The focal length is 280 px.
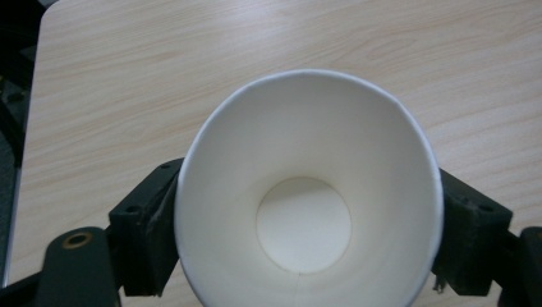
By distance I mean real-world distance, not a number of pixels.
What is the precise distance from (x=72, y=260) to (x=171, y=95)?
6.23 inches

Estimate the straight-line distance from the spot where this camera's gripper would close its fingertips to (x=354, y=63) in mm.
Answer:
112

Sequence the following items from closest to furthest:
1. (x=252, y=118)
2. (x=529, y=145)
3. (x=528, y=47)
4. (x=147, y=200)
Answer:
(x=147, y=200), (x=252, y=118), (x=529, y=145), (x=528, y=47)

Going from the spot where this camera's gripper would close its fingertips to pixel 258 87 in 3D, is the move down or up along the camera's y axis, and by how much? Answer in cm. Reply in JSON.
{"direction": "up", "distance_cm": 2.7}

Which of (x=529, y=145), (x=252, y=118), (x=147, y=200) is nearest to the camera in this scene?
(x=147, y=200)

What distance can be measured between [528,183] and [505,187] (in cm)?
1.2

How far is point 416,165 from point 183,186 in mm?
64

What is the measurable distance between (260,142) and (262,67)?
0.373ft

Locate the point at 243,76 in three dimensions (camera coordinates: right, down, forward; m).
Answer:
(-0.019, -0.055, 0.196)

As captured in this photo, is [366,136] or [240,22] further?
[240,22]

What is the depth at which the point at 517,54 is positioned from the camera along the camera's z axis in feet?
0.576

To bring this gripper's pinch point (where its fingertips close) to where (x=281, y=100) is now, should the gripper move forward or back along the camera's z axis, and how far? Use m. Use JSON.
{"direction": "back", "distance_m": 0.024}

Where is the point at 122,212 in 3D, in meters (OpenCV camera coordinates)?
(-0.034, 0.014, 0.063)

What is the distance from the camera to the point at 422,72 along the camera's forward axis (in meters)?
0.180

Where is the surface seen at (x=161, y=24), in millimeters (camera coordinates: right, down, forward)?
(-88, -104, 223)

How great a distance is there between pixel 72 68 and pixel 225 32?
12.6 cm

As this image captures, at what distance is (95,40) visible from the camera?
226 millimetres

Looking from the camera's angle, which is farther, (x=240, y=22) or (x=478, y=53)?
(x=240, y=22)

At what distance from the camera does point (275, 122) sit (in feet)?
0.310

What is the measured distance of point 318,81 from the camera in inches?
3.30

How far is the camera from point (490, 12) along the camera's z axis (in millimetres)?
188

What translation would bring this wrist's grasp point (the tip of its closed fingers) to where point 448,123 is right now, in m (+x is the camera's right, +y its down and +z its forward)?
(0.097, -0.026, 0.052)

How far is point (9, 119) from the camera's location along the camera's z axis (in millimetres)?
929

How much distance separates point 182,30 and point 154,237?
0.196 metres

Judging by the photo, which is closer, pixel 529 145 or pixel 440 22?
pixel 529 145

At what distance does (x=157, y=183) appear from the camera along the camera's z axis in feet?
0.250

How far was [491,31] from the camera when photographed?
184 millimetres
